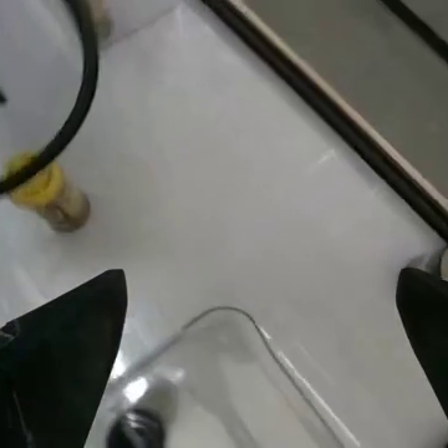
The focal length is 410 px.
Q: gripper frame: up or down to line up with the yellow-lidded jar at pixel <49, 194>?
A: Down.
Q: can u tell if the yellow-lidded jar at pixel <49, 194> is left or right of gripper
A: Left.
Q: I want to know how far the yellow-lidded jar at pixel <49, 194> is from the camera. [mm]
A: 343 mm.
